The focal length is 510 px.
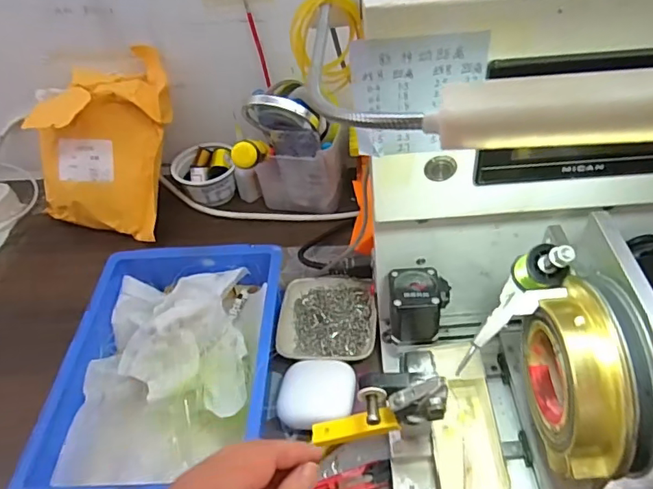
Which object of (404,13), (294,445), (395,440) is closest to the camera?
(404,13)

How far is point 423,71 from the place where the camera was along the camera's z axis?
279 millimetres

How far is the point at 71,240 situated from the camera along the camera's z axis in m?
0.687

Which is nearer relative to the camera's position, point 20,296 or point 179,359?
point 179,359

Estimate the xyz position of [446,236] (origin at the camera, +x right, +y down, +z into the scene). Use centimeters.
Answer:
(10.2, -0.7, 42.8)

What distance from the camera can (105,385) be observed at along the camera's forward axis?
0.471 meters

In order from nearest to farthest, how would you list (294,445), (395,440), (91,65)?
(294,445), (395,440), (91,65)

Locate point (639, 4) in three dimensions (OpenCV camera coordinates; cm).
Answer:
(15.8, -12.1, 24.8)

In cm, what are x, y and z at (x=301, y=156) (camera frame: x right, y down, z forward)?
(-2.8, -10.2, 59.3)

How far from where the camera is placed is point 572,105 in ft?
0.510

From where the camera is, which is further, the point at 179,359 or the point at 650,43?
the point at 179,359

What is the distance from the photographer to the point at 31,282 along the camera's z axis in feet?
2.088

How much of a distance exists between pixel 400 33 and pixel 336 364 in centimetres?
31.2

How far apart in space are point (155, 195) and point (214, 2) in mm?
239

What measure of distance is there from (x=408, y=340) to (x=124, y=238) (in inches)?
15.92

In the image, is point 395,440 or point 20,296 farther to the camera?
point 20,296

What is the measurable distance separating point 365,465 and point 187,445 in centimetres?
15.1

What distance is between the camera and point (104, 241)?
2.258 feet

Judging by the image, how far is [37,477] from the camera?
0.402 m

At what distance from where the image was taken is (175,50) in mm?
614

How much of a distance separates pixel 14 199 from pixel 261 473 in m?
0.618

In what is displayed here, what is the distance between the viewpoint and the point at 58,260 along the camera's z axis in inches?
26.07

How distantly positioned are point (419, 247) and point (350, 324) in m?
0.123
